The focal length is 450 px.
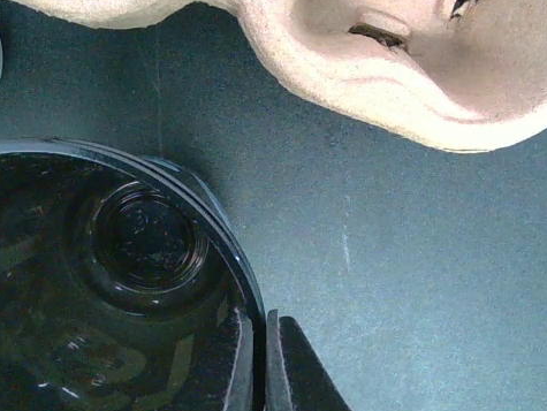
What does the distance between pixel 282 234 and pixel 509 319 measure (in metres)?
0.107

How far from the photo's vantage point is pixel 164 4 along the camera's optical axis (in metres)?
0.118

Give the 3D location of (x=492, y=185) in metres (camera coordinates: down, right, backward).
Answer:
(-0.008, 0.090, -0.189)

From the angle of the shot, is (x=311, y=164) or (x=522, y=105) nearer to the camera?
(x=522, y=105)

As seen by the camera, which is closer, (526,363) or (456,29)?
(456,29)

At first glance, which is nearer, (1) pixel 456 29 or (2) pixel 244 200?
(1) pixel 456 29

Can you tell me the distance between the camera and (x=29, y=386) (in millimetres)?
121

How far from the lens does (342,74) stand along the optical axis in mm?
122

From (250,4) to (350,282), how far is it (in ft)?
0.404

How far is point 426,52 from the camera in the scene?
0.160 meters

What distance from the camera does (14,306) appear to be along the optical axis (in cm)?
12.7

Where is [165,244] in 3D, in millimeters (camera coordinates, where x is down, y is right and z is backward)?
(14, -40, -166)

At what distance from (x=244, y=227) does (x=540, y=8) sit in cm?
12.5

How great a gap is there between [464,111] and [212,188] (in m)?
0.099

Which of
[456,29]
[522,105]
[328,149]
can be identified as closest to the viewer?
[522,105]

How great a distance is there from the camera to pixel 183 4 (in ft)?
0.412

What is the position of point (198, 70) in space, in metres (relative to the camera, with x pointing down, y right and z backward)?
(-0.053, -0.030, -0.175)

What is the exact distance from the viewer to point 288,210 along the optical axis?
187mm

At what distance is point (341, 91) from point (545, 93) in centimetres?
5.7

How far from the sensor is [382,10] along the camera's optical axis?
0.513ft

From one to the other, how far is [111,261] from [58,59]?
0.083m

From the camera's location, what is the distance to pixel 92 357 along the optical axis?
0.445 feet

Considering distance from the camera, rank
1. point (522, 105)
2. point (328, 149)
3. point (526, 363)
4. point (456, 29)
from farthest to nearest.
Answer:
point (526, 363) > point (328, 149) > point (456, 29) > point (522, 105)
